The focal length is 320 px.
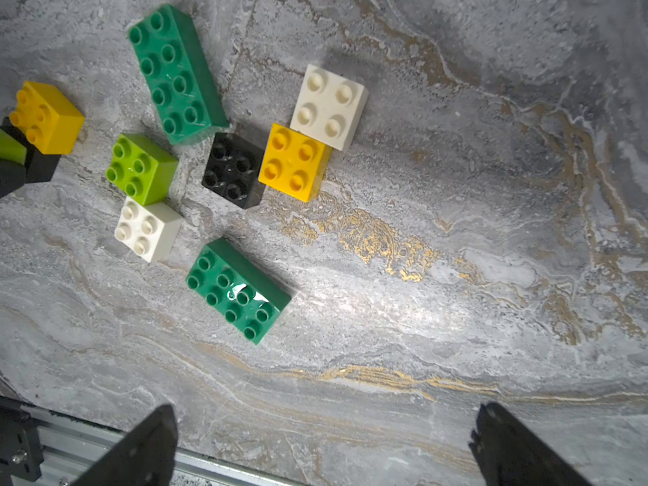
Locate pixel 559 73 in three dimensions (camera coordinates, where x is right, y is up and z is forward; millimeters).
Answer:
(114, 76, 150)

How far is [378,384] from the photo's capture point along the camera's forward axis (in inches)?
8.52

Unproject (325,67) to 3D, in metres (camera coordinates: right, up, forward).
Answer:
(0.001, 0.093, 0.181)

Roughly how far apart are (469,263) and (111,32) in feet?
0.86

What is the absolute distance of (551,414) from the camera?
0.19 m

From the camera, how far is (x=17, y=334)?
0.31 metres

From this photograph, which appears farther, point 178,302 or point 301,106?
point 178,302

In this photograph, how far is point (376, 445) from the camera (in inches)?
8.98

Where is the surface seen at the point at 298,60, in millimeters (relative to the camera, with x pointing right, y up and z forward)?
(-15, 98, 184)

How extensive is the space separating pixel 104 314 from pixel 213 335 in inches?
4.06

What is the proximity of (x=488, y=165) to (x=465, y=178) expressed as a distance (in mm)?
13

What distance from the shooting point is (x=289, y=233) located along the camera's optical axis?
0.688 feet

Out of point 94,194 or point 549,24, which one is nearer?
point 549,24

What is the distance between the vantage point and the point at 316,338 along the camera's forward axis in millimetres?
221

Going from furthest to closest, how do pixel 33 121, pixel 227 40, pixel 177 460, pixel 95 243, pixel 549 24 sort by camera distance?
pixel 177 460 > pixel 95 243 > pixel 33 121 > pixel 227 40 > pixel 549 24

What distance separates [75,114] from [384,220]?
22.4cm

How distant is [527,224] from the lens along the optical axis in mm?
169

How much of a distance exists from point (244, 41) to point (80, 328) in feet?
0.86

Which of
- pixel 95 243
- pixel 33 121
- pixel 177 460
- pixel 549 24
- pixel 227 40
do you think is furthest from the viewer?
pixel 177 460

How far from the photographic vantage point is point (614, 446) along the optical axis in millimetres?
183

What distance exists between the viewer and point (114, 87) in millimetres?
220

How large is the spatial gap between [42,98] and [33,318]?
7.50 inches

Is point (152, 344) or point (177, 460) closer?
point (152, 344)
